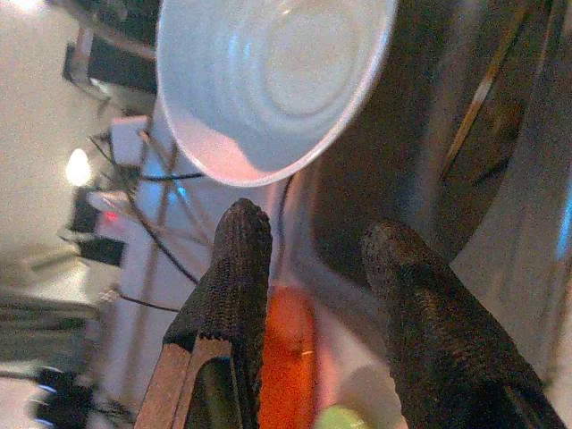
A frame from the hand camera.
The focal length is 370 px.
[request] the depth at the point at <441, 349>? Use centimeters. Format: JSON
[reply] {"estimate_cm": 6.1}
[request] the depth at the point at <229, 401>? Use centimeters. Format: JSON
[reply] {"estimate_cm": 5.6}
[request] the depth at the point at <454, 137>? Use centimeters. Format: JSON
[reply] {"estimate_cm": 48.8}
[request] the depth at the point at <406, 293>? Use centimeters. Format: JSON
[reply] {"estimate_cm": 7.4}
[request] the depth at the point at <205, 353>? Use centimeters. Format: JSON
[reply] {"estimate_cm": 6.0}
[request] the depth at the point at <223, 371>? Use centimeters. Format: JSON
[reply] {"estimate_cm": 5.9}
